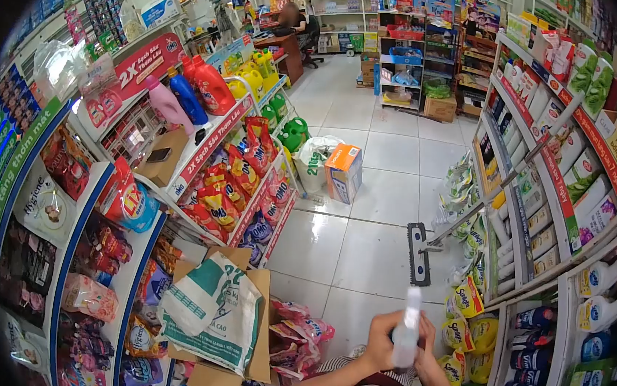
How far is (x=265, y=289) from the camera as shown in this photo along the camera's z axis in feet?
2.582

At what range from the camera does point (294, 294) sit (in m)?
1.402

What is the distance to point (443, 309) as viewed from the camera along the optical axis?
3.475 ft

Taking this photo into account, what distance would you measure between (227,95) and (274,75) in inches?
26.17

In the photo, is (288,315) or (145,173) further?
(288,315)

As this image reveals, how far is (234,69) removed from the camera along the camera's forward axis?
1343mm

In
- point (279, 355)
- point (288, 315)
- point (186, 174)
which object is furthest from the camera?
point (288, 315)

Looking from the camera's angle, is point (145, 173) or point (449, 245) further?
point (449, 245)

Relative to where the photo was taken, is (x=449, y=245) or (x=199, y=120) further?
(x=449, y=245)

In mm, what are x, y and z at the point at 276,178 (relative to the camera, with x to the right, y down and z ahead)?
(-210, -96, 1482)

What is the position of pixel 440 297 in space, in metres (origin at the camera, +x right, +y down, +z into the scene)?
(0.811, 0.643, 1.115)

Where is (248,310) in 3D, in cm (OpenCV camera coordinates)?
(-22.9, 43.3, 74.4)

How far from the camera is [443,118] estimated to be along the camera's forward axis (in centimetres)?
199.9

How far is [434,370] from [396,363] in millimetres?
236

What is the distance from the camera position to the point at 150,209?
2.465ft

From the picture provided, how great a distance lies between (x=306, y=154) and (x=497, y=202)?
53.18 inches

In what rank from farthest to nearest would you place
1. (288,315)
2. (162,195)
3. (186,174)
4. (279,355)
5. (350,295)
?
(350,295) → (288,315) → (279,355) → (186,174) → (162,195)

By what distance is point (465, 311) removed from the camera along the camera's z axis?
0.879 metres

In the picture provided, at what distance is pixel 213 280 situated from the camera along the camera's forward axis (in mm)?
844

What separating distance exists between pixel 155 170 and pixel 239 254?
0.522m

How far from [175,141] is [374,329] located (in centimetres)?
104.9

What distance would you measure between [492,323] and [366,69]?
304.5cm

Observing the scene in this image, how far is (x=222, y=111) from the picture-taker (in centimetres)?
98.6
